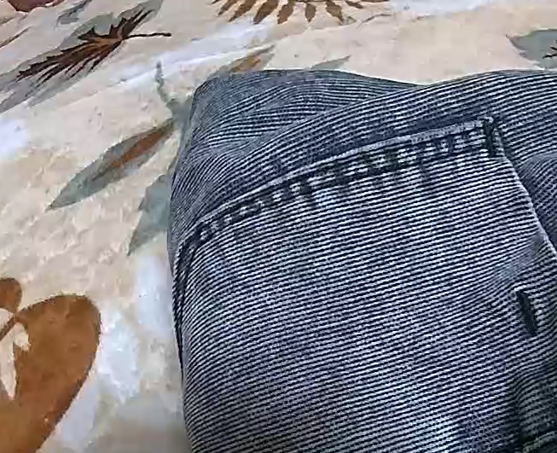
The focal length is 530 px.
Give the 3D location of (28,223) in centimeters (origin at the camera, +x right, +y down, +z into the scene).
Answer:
(-12.6, -0.7, 24.7)

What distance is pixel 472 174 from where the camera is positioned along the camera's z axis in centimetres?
13.4

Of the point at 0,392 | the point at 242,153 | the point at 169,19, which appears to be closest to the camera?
the point at 242,153

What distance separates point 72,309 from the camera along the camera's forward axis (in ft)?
0.65

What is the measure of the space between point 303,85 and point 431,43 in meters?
0.16

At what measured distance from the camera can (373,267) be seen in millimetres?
127

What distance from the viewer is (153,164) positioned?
25.7cm

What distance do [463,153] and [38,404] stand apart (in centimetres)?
16.4

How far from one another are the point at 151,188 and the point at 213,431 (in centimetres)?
15.0

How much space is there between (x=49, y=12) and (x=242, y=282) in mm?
509

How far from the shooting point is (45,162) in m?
0.28

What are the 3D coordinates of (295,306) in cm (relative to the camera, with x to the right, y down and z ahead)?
(0.4, 1.9, 12.6)

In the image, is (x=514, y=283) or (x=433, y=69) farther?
(x=433, y=69)

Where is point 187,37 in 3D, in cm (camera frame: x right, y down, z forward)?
(-6.0, -13.6, 35.0)

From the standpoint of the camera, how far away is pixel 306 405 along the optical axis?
11.2 centimetres

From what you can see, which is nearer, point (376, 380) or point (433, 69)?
point (376, 380)

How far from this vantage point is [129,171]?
0.26 m

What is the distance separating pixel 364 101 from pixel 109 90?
22.1 cm

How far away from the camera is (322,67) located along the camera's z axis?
0.29m

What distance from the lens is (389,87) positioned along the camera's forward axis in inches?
6.31

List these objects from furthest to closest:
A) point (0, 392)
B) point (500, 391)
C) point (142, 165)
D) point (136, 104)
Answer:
point (136, 104) > point (142, 165) > point (0, 392) > point (500, 391)

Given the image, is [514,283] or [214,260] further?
[214,260]
